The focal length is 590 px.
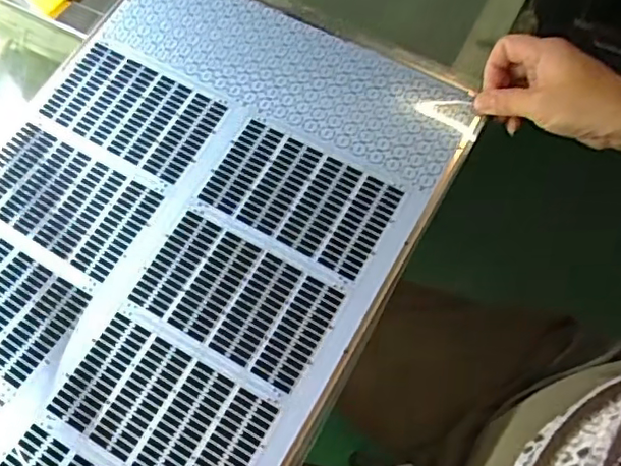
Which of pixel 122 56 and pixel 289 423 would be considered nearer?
pixel 289 423

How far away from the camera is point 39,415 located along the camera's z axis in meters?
0.384

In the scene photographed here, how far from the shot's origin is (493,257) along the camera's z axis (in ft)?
1.805

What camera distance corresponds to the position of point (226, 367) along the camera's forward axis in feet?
1.390

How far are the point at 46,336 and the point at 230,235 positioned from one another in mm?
163

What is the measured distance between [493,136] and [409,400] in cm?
24.9

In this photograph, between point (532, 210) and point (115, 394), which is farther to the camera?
point (532, 210)

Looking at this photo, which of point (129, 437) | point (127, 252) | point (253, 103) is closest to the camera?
point (129, 437)

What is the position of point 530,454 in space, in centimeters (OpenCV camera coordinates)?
(15.8, 16.3, 44.5)

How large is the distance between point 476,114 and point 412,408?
27.0 centimetres

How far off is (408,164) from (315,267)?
0.122 m

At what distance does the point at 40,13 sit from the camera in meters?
0.551

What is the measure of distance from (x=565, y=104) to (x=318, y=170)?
7.51 inches

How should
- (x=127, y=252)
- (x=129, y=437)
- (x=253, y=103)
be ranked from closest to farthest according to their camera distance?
(x=129, y=437), (x=127, y=252), (x=253, y=103)

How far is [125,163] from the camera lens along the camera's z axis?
48.9cm

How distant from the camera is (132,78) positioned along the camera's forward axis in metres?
0.529

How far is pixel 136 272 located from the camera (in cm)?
44.9

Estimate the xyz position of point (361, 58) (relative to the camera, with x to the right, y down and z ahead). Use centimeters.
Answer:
(4.1, -15.3, 55.2)

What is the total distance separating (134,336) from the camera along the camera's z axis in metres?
0.428

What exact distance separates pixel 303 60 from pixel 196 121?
113mm

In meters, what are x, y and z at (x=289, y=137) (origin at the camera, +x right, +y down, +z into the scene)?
(-0.021, -0.080, 0.514)

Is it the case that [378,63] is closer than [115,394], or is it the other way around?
[115,394]

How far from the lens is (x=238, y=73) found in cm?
53.7
